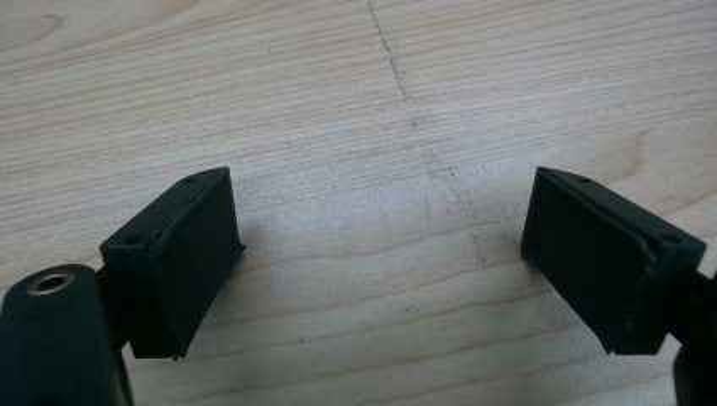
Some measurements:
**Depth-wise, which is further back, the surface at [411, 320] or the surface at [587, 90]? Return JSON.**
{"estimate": "surface at [587, 90]"}

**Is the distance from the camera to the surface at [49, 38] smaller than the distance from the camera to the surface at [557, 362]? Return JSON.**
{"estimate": false}

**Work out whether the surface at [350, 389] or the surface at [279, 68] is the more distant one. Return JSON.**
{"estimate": "surface at [279, 68]"}

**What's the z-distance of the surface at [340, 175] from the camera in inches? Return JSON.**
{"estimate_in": 4.4}

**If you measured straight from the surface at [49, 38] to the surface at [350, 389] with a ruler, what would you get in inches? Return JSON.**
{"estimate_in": 6.2}

